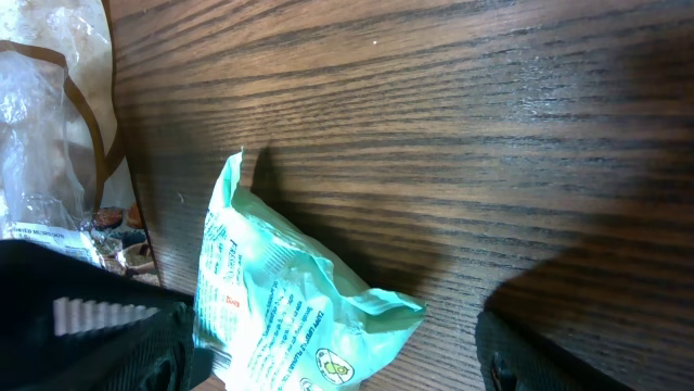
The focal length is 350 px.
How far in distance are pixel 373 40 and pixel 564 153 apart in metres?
0.052

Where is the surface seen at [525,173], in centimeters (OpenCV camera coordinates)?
(4.1, -0.5, 7.9)

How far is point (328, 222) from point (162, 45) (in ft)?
0.328

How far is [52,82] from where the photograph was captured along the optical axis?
6.62 inches

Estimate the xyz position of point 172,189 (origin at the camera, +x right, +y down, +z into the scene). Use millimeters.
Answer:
(-84, -2, 172)

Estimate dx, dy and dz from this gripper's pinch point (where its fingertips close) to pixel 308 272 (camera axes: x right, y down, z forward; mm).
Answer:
(-10, -13, 4)

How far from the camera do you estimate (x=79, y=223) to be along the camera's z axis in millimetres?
189

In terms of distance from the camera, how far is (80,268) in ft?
0.467

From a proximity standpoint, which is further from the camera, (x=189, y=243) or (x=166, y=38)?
(x=189, y=243)

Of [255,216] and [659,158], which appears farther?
[255,216]

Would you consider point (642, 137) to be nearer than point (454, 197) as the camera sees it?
Yes

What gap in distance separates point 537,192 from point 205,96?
0.119 metres

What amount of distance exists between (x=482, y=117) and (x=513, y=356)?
5.4 cm

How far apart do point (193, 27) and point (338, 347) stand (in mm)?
120

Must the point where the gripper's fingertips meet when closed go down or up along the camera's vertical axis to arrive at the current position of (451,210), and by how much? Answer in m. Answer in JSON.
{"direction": "up", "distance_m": 0.031}

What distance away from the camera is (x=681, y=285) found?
0.227 ft

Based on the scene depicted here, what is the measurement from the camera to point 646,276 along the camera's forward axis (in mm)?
72

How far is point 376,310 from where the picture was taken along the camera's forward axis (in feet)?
0.304

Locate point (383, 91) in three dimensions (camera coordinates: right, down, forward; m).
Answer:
(0.010, -0.027, 0.093)

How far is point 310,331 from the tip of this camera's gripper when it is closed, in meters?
0.012

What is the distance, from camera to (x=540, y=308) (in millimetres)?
87

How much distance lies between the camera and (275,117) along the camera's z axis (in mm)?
118

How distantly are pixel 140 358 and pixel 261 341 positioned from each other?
4.8 cm

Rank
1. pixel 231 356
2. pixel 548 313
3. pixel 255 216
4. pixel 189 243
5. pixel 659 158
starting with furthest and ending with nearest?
pixel 189 243, pixel 231 356, pixel 255 216, pixel 548 313, pixel 659 158

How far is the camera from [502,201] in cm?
8.4

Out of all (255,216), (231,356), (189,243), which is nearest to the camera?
(255,216)

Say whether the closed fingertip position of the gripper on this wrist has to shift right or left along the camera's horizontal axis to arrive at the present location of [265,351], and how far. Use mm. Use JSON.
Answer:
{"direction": "left", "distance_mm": 26}
